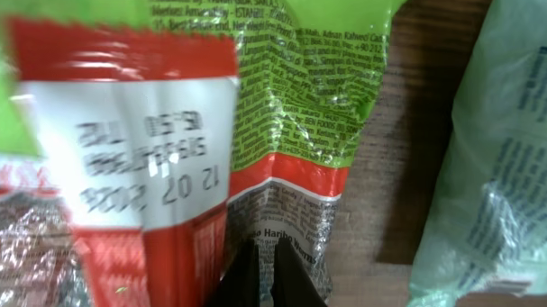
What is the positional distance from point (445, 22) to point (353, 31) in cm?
3.5

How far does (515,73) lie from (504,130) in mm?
15

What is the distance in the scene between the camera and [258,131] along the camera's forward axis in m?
0.078

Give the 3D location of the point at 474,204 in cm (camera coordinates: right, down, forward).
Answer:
(5.9, 1.5, 8.7)

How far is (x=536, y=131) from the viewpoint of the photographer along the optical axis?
0.072 m

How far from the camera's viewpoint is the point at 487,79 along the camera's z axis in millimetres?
75

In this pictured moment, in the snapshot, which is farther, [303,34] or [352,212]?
[352,212]

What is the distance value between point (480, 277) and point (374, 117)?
0.060 meters

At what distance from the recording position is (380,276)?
0.423ft

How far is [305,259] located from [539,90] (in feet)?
0.255

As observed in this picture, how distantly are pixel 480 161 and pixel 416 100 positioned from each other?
26 millimetres

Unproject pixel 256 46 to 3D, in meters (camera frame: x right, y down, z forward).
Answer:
(-0.004, -0.025, 0.067)

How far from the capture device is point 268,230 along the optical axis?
0.311ft

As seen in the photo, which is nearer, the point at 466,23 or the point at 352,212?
the point at 466,23

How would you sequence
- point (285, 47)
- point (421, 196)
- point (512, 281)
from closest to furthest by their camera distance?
point (285, 47), point (512, 281), point (421, 196)

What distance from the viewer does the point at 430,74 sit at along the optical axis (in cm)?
9.2

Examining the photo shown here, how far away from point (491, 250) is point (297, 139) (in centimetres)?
6.7

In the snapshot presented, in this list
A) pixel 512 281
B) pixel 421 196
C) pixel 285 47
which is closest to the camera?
pixel 285 47

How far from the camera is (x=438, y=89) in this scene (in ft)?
0.310

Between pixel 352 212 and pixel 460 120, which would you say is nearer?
pixel 460 120

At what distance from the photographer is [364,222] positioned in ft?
0.375

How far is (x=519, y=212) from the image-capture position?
0.082 meters

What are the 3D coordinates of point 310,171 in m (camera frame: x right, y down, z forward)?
(0.011, 0.005, 0.086)
